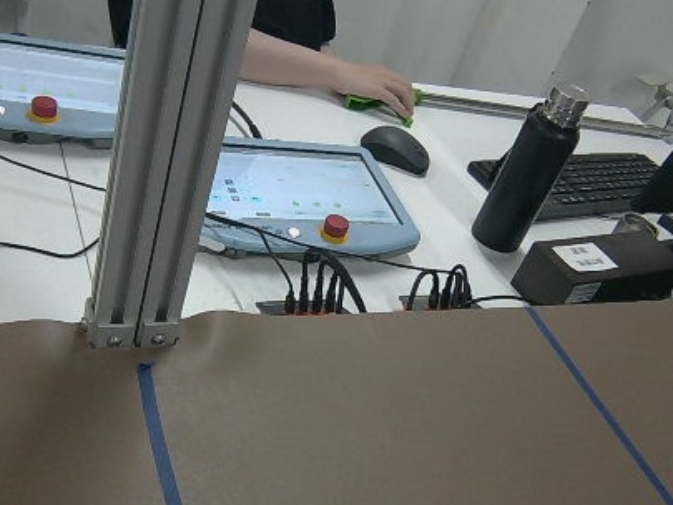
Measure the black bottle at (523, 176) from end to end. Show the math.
Physical size ≈ 23.1 cm
Edges: (485, 245), (575, 86)
Size in pixels = √((575 − 485)² + (245 − 86)²) = 183 px
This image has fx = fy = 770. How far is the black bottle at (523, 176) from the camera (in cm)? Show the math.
Depth = focal length × physical size / size in pixels = 770 × 23.1 / 183 = 97.2 cm
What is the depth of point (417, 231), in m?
0.959
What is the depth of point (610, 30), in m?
2.217
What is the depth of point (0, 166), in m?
0.870
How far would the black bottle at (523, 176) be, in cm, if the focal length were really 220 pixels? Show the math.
Depth = focal length × physical size / size in pixels = 220 × 23.1 / 183 = 27.8 cm
